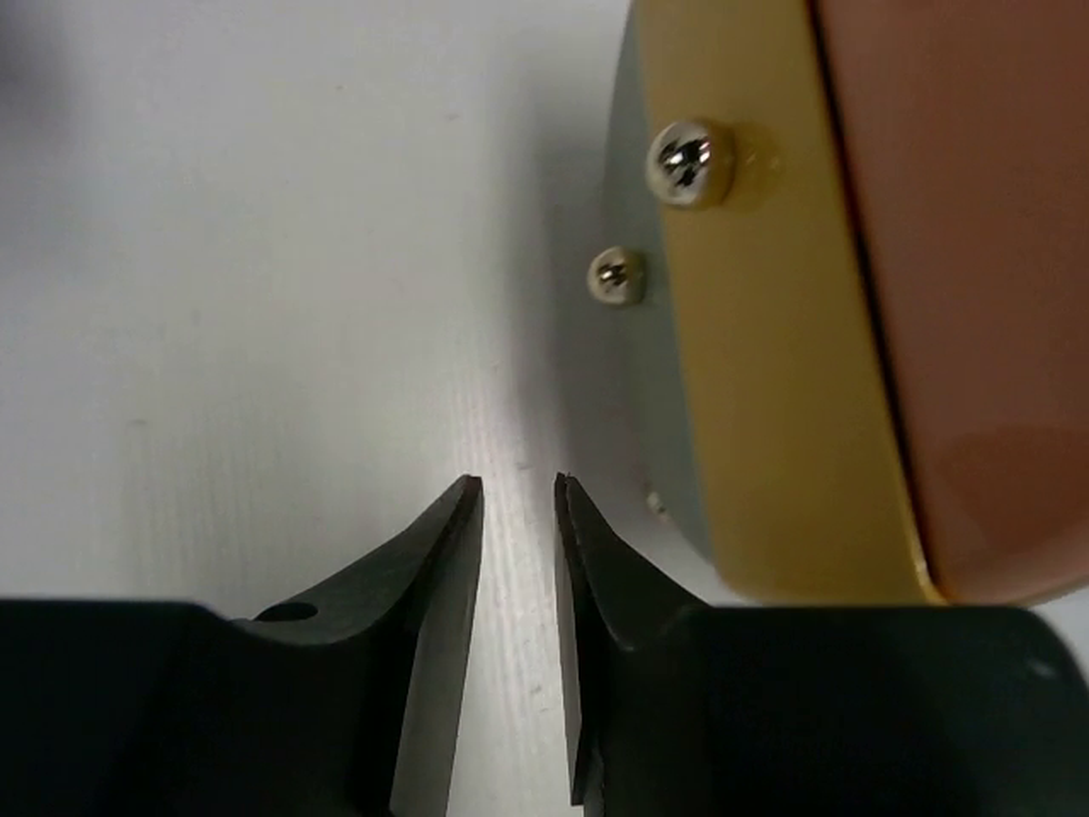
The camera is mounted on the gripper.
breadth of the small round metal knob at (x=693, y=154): 21 millimeters
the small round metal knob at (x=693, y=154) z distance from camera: 162 millimeters
